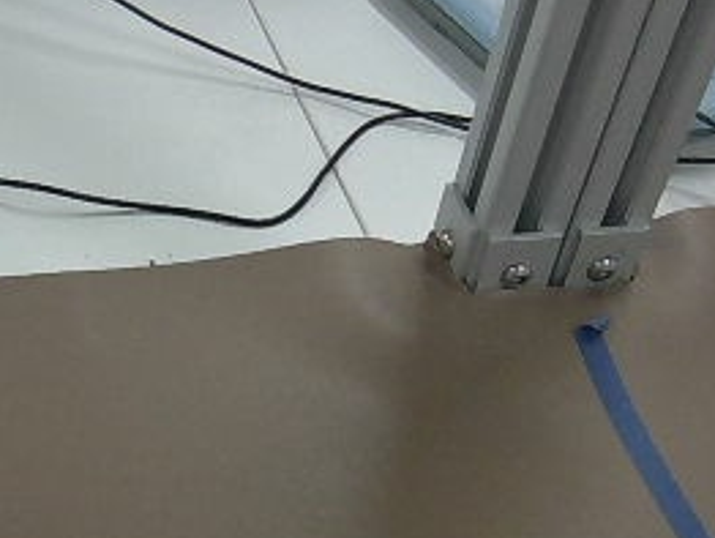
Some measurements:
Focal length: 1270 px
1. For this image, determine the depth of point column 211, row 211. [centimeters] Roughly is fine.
Roughly 62 cm from the viewpoint.
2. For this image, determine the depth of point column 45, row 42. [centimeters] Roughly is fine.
Roughly 71 cm from the viewpoint.
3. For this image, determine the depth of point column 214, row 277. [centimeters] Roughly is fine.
Roughly 42 cm from the viewpoint.
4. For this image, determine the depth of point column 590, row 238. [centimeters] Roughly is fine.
Roughly 43 cm from the viewpoint.
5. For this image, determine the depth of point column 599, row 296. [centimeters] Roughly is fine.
Roughly 44 cm from the viewpoint.
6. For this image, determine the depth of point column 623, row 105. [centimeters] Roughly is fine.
Roughly 39 cm from the viewpoint.
